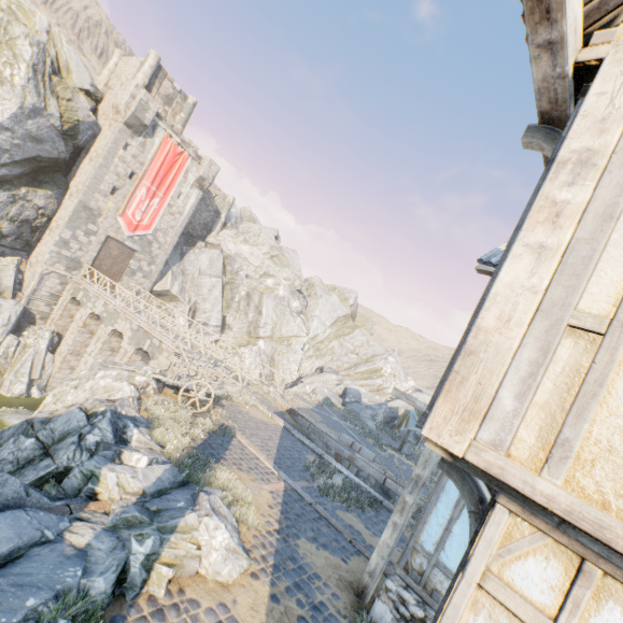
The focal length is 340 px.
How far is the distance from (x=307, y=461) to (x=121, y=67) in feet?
127

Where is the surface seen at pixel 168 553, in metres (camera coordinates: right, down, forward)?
(-2.17, 3.66, 5.10)

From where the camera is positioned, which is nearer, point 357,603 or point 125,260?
point 357,603

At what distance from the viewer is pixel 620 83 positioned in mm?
2405

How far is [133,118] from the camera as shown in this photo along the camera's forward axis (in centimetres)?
2531

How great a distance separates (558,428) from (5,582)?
217 inches

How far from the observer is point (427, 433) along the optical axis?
2295 mm

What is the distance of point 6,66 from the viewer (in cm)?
1988

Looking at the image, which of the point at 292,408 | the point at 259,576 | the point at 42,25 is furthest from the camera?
the point at 42,25

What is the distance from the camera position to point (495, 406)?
2096mm

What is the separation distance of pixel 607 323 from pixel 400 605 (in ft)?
22.1

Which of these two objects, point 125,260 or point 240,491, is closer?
point 240,491

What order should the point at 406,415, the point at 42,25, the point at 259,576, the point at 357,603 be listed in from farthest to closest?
the point at 42,25, the point at 406,415, the point at 357,603, the point at 259,576

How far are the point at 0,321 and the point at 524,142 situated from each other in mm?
29430

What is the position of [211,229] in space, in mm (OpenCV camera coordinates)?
(-11498, -9345, 39142)

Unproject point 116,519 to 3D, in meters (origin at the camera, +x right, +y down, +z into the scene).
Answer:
(-2.95, 3.14, 5.08)

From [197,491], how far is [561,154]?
779 cm

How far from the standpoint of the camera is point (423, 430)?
2.32 meters

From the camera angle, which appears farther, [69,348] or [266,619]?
[69,348]

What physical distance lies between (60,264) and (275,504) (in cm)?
2567

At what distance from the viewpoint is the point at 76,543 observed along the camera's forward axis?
461 cm

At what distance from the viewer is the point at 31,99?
20792mm

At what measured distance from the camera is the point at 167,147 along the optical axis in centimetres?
2829
